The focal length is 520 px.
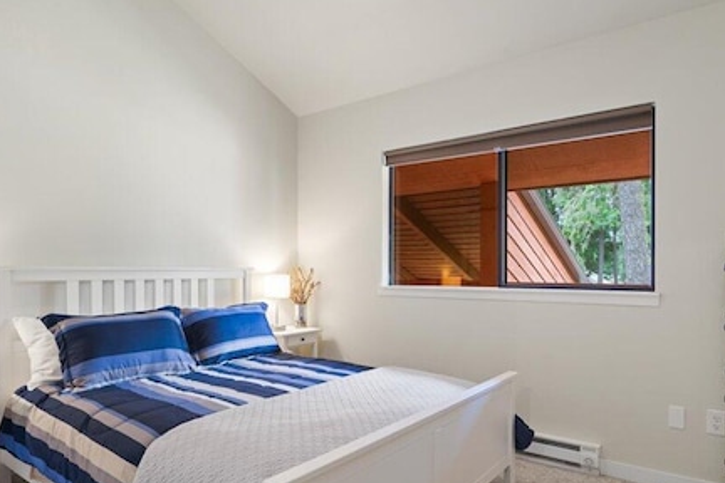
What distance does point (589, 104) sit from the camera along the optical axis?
2961 millimetres

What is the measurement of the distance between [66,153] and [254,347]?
1548 millimetres

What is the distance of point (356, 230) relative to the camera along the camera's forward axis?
3.99 meters

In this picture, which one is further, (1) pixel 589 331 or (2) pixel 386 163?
(2) pixel 386 163

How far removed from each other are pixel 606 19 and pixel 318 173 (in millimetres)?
2293

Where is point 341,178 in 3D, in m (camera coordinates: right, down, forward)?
(-0.16, -0.48, 4.12)

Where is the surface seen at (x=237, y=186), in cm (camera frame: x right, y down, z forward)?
(-94, -40, 395)

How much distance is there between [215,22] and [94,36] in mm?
829

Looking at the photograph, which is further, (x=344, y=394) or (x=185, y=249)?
(x=185, y=249)

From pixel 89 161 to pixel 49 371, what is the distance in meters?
1.27

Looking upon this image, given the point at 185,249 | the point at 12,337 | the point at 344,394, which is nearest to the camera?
the point at 344,394

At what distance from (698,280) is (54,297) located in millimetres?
3449

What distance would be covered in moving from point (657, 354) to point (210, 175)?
3.05 meters

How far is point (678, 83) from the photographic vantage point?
106 inches

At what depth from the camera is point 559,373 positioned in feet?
9.78

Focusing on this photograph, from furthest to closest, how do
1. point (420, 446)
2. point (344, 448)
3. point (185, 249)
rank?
point (185, 249) > point (420, 446) > point (344, 448)

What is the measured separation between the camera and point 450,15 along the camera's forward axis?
10.2 feet

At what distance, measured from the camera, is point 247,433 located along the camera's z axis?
5.55 ft

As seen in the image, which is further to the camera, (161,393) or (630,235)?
(630,235)

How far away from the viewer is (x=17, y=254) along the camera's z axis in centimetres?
281

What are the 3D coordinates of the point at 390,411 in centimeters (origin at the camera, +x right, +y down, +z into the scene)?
(11, 65, 195)

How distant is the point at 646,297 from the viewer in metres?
2.71

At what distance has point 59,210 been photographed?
299 centimetres
